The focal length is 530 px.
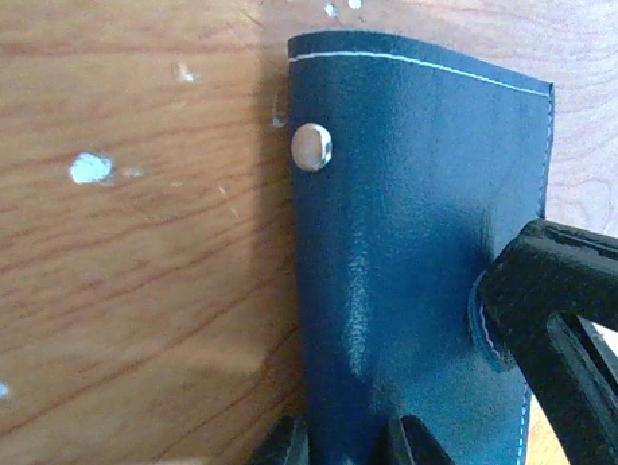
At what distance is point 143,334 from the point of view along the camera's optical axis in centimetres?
7.3

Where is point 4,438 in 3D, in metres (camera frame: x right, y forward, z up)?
(-0.035, 0.062, -0.024)

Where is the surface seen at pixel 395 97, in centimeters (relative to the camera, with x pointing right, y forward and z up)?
(1.3, 7.8, 2.0)

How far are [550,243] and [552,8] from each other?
9.2 cm

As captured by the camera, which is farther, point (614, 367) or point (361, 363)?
point (614, 367)

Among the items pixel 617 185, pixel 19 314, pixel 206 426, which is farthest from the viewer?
pixel 617 185

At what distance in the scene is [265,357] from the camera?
8.9 cm

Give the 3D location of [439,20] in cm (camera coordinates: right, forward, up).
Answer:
(2.8, 11.3, 4.5)

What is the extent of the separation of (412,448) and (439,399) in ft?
0.082

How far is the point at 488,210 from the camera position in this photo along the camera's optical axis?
0.347 feet

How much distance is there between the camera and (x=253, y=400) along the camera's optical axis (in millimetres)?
88

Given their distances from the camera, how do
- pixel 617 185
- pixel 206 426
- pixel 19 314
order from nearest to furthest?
pixel 19 314
pixel 206 426
pixel 617 185

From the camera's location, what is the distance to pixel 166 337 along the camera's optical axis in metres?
0.075

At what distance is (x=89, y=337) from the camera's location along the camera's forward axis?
68mm

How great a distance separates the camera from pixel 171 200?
74 millimetres

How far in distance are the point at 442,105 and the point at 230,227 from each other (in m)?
0.040

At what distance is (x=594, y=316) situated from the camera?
0.085 meters

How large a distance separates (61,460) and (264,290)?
0.037 m

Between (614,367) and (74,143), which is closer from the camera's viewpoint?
(74,143)

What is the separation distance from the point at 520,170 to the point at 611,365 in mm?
45

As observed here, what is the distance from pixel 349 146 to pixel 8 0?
4.3 cm

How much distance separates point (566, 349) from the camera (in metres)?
0.092

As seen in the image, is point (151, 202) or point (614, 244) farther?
point (614, 244)
